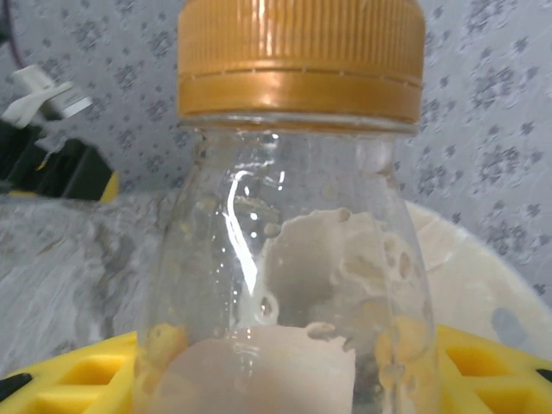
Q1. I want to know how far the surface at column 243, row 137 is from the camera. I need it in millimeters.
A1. ~63 mm

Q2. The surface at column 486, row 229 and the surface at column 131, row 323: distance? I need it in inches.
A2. ~19.7 in

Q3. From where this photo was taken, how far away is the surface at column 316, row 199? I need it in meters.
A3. ~0.061 m

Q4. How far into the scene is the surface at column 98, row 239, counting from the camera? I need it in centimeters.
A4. ~59.7 cm

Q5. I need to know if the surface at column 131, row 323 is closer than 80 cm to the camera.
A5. Yes

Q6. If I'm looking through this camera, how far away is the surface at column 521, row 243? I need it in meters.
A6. ~0.371 m

